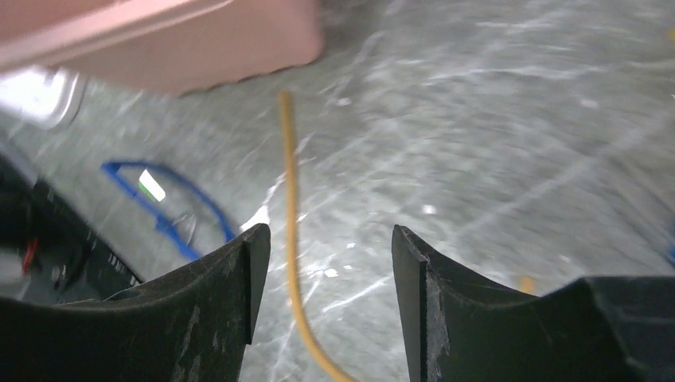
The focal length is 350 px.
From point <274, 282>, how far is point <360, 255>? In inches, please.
I get 3.3 inches.

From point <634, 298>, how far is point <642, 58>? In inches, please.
I get 10.9 inches.

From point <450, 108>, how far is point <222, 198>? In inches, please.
I get 8.4 inches.

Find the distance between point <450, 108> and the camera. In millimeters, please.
Depth: 263 millimeters.

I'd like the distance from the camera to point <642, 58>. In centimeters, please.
Point <642, 58> sits about 22.8 centimeters away.

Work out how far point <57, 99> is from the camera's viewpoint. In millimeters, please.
Roughly 369 millimeters from the viewpoint.

